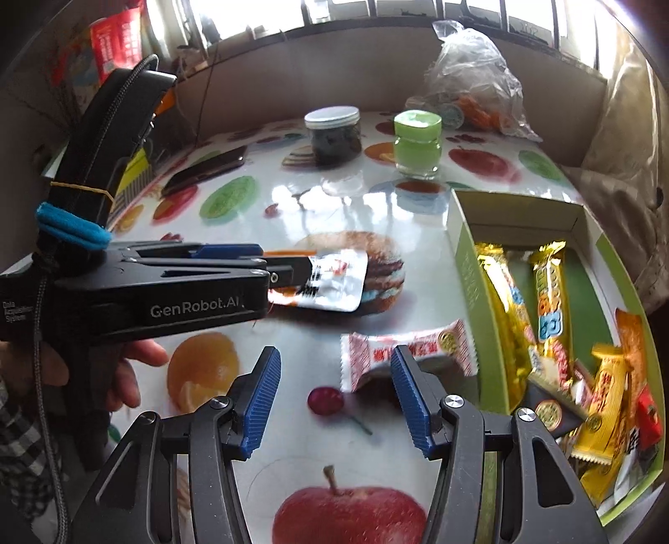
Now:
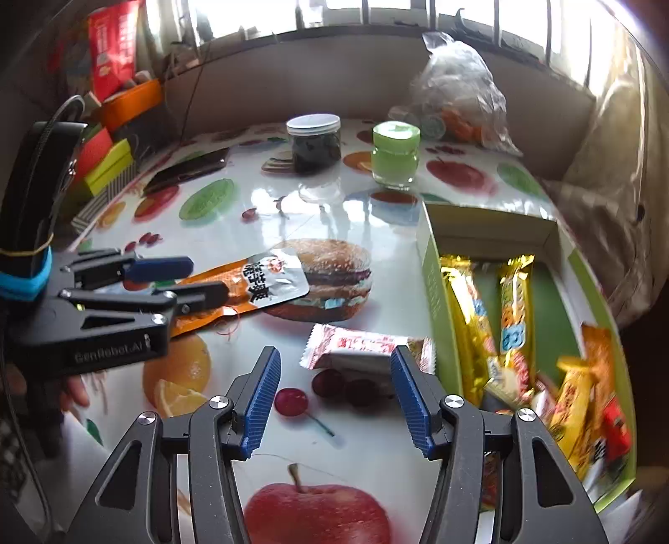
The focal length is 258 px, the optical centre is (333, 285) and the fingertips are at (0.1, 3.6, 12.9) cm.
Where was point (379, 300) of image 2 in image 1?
[413, 291]
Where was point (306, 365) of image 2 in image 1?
[343, 362]
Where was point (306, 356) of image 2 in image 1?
[343, 352]
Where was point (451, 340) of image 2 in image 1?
[493, 329]
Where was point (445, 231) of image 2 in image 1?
[476, 219]
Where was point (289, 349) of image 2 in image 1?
[325, 345]
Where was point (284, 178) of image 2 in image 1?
[306, 173]
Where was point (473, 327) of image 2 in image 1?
[513, 315]
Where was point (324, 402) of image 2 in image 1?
[361, 400]
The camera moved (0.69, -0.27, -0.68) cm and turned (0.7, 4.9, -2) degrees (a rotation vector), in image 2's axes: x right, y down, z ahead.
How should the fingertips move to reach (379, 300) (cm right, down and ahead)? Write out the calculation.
In image 1: (413, 291)
Lens distortion: too large to triangulate
Depth by eye ≈ 17.8 cm
Right of the camera = (x − centre x) × depth ÷ focal length = (379 − 333) × 17.8 ÷ 258 = 3.2 cm
Down from the camera = (y − centre y) × depth ÷ focal length = (300 − 285) × 17.8 ÷ 258 = 1.0 cm
From the fingertips = (right, down, depth) − fingertips = (3.2, 1.0, 17.8) − (0.1, 3.6, 12.9) = (3.1, -2.6, 4.9) cm
Between the fingers? no
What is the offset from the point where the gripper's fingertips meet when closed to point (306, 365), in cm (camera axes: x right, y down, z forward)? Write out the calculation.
In image 1: (343, 362)
Lens distortion: too large to triangulate
Depth by eye ≈ 13.8 cm
Right of the camera ≈ -1.5 cm
Down from the camera ≈ 4.5 cm
From the fingertips = (right, down, depth) − fingertips = (-1.5, 4.5, 13.8) − (0.1, 3.6, 12.9) = (-1.6, 0.9, 0.9) cm
Between the fingers? maybe
